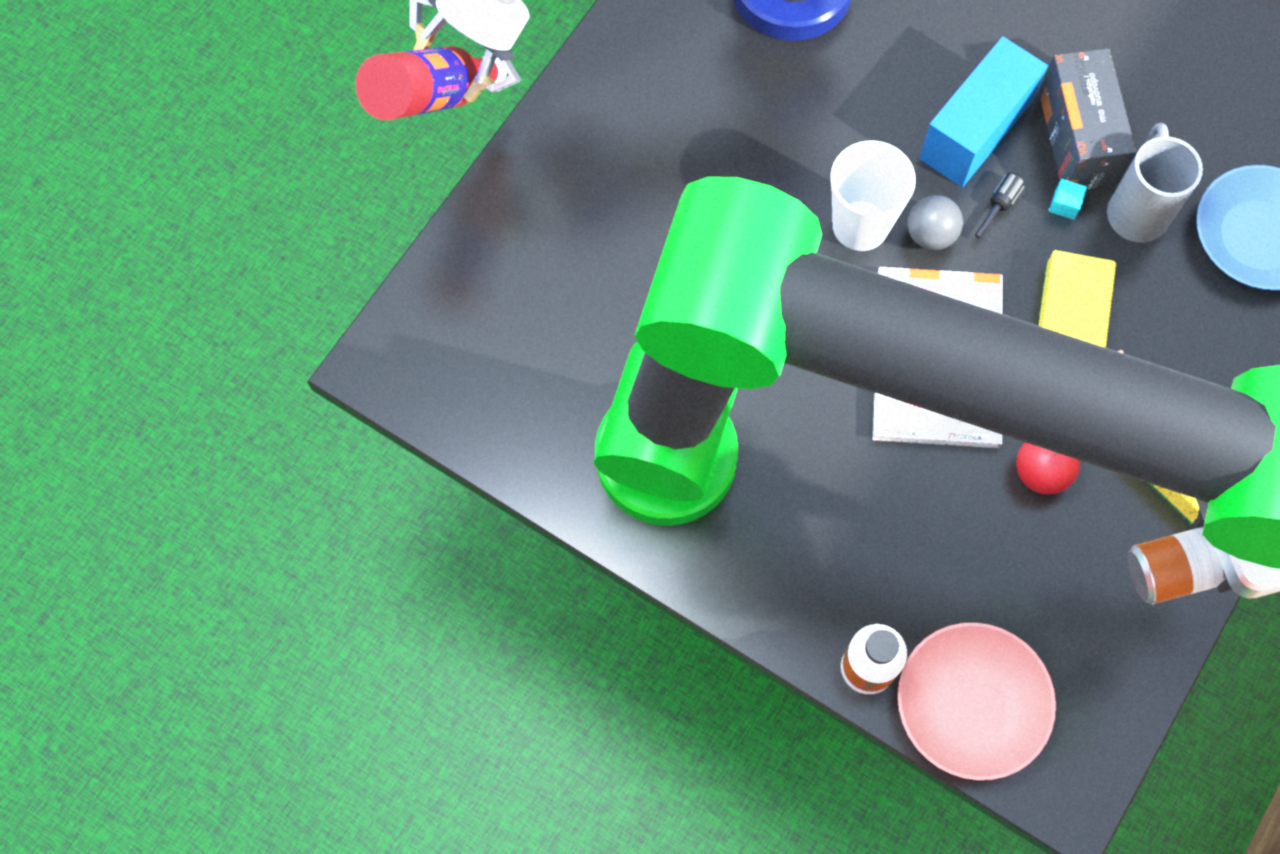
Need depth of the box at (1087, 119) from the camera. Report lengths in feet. 5.3 ft
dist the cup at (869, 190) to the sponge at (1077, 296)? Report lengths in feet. 0.8 ft
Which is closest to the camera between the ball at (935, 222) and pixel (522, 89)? The ball at (935, 222)
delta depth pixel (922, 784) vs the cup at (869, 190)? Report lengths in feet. 1.9 ft
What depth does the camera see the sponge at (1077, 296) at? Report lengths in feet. 5.3 ft
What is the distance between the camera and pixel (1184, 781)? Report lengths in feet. 7.3 ft
